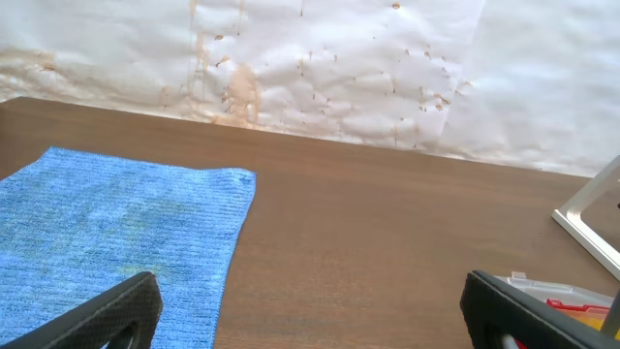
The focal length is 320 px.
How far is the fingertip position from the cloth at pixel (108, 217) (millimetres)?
Around 326 mm
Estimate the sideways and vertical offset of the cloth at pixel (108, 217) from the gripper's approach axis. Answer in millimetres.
227 mm left, 120 mm down
